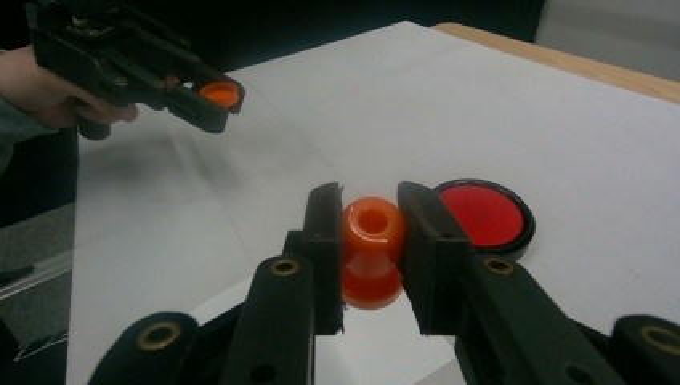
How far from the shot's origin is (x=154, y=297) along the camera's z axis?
0.212m

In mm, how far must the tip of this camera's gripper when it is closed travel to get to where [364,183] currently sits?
163

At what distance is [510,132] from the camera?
0.308 metres

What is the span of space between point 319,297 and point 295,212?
0.606ft

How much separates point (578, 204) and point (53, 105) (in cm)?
38.3

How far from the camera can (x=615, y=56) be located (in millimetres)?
1357

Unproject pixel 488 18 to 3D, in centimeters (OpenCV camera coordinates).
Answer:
(54.9, -64.0, 127.7)

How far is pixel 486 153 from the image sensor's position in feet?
0.945

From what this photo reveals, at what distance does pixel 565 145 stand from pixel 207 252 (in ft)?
0.957

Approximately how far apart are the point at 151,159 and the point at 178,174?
0.045m

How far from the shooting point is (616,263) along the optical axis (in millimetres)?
198

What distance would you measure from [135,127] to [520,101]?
40.7 centimetres

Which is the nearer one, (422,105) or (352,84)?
(422,105)

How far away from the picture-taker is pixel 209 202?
27.4 cm

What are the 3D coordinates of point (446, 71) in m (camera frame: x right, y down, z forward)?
(0.128, -0.144, 0.416)

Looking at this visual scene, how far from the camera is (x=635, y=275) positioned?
0.630 feet

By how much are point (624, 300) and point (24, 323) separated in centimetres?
141.6

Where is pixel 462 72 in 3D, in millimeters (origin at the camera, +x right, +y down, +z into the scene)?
(144, -139, 406)

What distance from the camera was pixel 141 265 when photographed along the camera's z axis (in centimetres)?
23.3

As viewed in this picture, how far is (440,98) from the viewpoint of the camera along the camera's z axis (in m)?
0.366

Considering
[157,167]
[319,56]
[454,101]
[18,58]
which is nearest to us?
[18,58]

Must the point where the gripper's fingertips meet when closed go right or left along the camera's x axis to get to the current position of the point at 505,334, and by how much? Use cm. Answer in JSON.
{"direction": "right", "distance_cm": 1.7}

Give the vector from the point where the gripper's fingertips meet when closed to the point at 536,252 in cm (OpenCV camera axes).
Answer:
(11.0, 3.0, 9.7)

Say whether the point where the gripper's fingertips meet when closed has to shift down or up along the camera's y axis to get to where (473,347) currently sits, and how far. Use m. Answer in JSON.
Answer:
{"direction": "down", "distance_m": 0.024}

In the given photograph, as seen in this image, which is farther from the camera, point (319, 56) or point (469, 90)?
point (319, 56)

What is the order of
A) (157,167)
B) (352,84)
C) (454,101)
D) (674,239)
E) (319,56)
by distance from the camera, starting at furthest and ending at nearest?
(319,56) > (352,84) > (454,101) > (157,167) > (674,239)
